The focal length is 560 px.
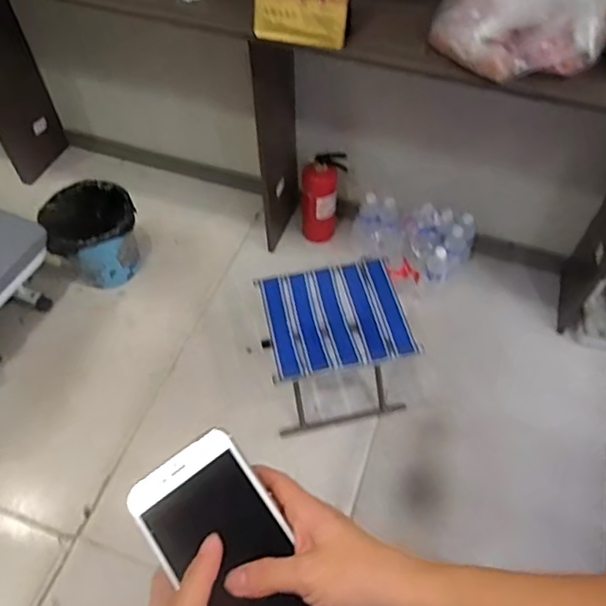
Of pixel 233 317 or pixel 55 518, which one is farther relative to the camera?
pixel 233 317

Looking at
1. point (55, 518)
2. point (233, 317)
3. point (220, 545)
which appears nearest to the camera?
point (220, 545)

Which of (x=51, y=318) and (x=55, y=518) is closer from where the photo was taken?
(x=55, y=518)

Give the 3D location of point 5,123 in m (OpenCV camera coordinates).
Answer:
(-0.938, -0.571, 1.783)

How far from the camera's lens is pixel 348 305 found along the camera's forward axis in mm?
1348

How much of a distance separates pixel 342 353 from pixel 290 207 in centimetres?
69.1

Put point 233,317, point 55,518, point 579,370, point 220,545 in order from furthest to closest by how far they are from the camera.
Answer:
point 233,317 > point 579,370 > point 55,518 > point 220,545

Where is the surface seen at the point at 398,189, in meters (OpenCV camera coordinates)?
(0.296, -0.350, 1.693)

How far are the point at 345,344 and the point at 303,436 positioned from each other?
0.308 m

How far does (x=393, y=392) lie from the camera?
150.5cm

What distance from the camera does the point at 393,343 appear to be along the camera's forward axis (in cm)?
128.4

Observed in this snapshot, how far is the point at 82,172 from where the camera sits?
2055 mm

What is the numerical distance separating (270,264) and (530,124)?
0.879m

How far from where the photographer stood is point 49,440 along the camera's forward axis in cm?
152.2

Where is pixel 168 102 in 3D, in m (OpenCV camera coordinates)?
(-0.417, -0.632, 1.738)

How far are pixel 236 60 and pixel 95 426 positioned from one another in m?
1.040

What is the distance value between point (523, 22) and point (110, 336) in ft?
4.353

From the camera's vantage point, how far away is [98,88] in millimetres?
1797

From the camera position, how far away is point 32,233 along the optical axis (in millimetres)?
1487

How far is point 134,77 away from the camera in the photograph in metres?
1.709

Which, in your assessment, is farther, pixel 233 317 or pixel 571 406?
pixel 233 317

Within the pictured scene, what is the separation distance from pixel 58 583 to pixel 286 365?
2.245 ft

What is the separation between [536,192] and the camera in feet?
5.090
